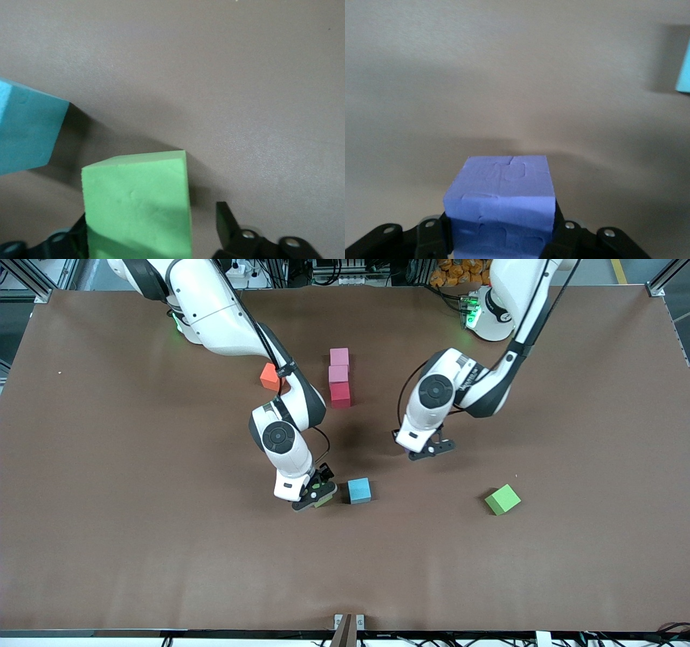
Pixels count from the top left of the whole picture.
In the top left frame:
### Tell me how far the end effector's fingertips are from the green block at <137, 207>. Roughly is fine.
The gap is 0.05 m.

